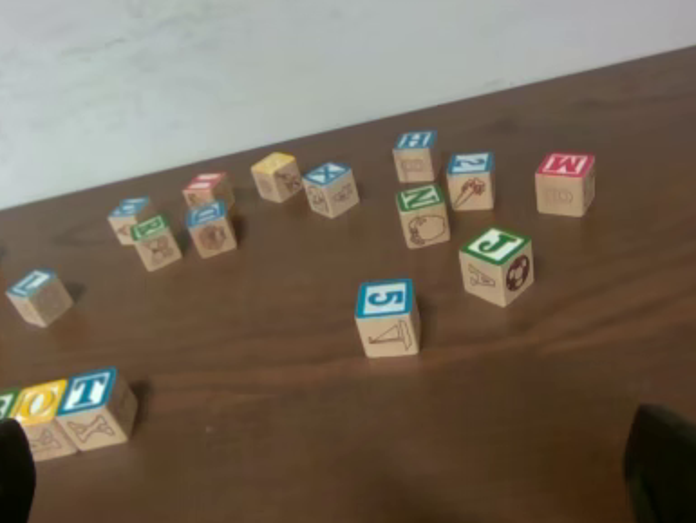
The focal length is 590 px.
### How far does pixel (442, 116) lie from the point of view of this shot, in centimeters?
I'd say 57.5 cm.

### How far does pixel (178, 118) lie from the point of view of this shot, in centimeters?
I'd say 59.9 cm.

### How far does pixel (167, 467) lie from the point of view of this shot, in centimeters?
I'd say 30.3 cm.

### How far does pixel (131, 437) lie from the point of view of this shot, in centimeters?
I'd say 32.5 cm.

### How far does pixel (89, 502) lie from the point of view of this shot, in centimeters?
I'd say 29.6 cm.

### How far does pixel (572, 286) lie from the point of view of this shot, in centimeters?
I'd say 34.3 cm.

